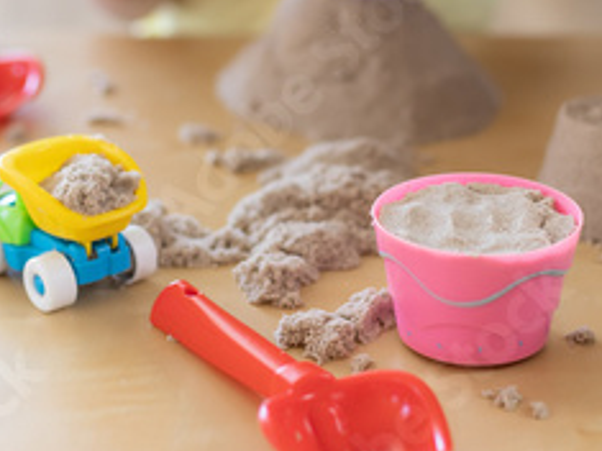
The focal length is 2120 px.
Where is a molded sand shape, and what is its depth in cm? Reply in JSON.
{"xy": [359, 73], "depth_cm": 111.3}
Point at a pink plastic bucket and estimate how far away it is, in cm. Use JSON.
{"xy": [475, 285], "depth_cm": 85.3}
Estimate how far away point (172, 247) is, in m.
0.954
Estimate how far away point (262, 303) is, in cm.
91.9
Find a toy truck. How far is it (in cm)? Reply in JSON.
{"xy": [55, 226], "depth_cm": 91.6}
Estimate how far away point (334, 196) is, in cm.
99.7
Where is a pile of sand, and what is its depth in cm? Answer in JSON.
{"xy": [290, 221], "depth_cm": 97.8}
